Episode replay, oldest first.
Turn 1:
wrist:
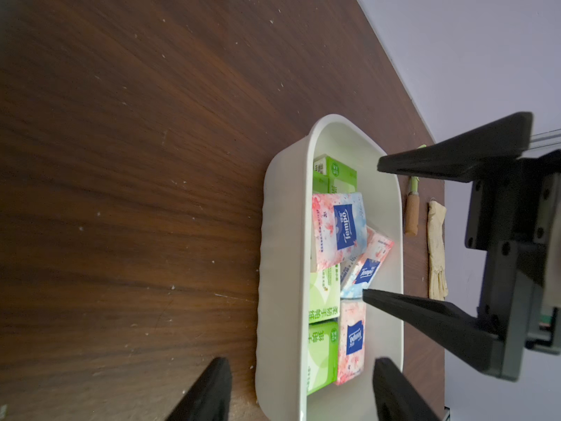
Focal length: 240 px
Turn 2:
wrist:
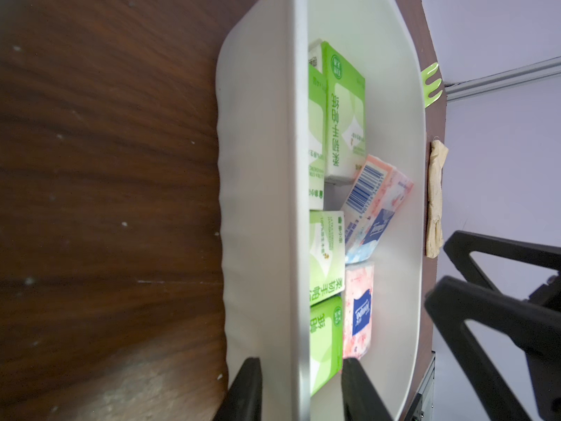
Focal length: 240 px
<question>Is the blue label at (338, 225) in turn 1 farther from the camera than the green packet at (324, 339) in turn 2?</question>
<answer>yes</answer>
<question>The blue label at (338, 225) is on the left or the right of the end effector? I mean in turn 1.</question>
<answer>right</answer>
